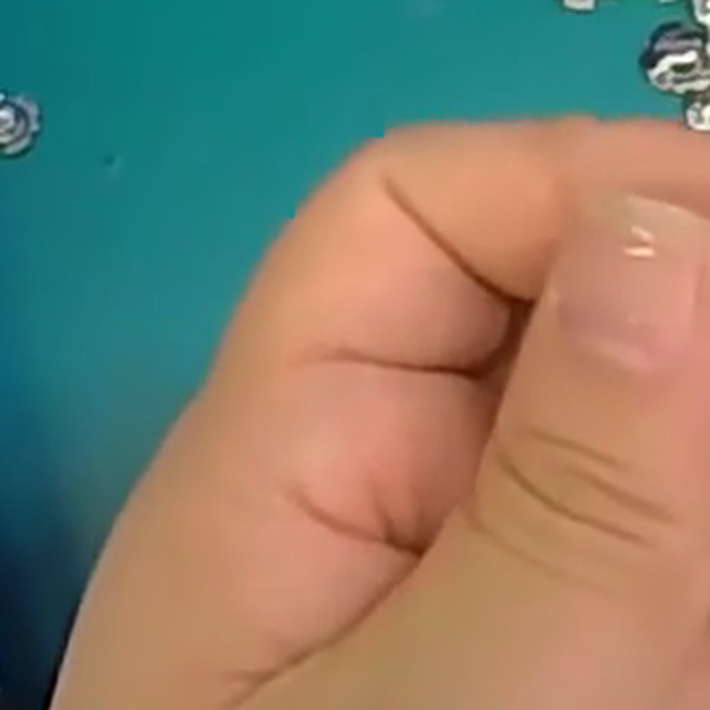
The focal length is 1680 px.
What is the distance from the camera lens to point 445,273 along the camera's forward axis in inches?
5.98

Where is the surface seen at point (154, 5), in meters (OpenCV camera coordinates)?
(-0.031, -0.054, 0.260)

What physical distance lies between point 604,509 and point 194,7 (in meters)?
0.149

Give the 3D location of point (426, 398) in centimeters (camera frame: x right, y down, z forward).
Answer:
(0.6, 0.4, 15.0)

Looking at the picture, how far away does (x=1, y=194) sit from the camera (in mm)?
254

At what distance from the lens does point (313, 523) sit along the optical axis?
14.5 cm

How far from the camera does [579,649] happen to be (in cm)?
13.1

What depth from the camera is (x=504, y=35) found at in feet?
0.828

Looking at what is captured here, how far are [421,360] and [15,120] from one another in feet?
0.400

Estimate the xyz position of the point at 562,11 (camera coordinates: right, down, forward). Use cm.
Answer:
(3.1, -5.2, 25.1)

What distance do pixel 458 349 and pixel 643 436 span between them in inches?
0.87

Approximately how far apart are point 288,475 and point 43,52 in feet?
0.434

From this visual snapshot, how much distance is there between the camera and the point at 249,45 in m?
0.259

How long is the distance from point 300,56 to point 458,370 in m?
0.118

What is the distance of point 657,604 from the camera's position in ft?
0.443

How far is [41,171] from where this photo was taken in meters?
0.255

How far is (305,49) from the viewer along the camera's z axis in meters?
0.258

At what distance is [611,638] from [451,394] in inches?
1.11
